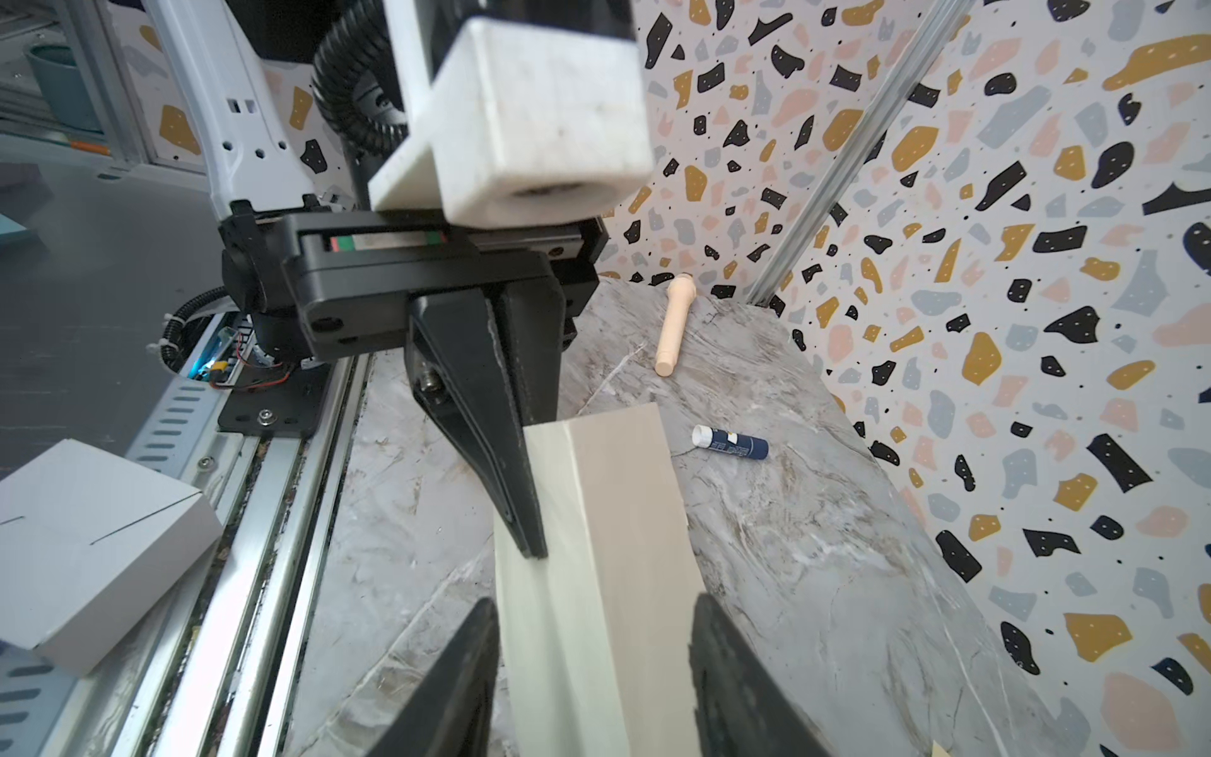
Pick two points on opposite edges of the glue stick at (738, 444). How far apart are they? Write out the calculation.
Real size ≈ 10.4 cm
Edge pixels: (691, 434), (768, 451)
Size in pixels = √((768 - 691)² + (451 - 434)²) = 79 px
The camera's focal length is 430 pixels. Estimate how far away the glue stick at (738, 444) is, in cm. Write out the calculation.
Distance = focal length · real size / size in pixels = 430 · 10.4 / 79 = 56.6 cm
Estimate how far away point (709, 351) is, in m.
0.69
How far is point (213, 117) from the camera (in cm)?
29.5
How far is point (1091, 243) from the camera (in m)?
0.47
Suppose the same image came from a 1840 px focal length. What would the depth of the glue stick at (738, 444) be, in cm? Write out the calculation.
Distance = focal length · real size / size in pixels = 1840 · 10.4 / 79 = 242.2 cm
